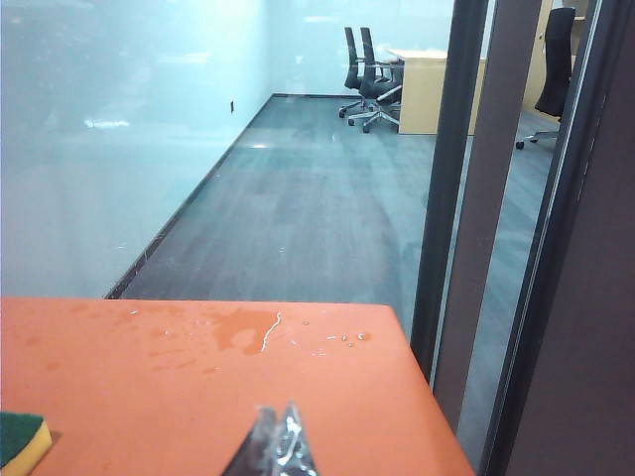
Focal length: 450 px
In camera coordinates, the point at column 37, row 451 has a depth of 31.6 cm.
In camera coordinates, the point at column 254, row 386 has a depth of 39.3 cm.
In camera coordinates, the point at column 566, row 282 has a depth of 48.4 cm.
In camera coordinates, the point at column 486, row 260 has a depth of 44.7 cm.
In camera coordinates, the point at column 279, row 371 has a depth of 40.9 cm.
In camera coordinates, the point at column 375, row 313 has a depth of 49.6 cm.
